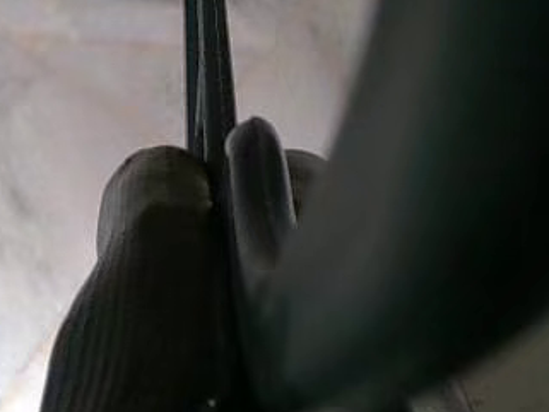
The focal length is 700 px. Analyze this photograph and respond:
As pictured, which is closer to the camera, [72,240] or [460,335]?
[460,335]

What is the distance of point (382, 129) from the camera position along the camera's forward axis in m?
0.084

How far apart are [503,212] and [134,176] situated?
45 mm

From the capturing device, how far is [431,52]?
0.261ft

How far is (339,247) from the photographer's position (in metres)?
0.082

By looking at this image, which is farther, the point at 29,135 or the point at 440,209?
the point at 29,135

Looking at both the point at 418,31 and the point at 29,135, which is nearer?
the point at 418,31

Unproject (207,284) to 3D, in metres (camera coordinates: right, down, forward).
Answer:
(-0.007, 0.009, 0.078)

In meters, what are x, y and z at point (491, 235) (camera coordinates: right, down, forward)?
(0.022, 0.003, 0.076)

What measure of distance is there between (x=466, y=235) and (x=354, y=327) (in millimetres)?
15

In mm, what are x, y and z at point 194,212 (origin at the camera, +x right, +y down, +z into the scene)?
(-10, 1, 86)

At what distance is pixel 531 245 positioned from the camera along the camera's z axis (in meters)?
0.077

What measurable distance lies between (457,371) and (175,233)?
3.3 centimetres

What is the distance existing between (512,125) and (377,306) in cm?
2.3

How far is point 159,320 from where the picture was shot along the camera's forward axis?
7.0 cm

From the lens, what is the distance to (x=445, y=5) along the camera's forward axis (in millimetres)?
78

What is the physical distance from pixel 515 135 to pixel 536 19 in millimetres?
12

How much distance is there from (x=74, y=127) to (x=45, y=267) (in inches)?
5.12

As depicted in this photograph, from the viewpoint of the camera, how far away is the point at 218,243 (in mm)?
85

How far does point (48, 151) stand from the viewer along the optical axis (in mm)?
616

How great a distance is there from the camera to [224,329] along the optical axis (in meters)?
0.075
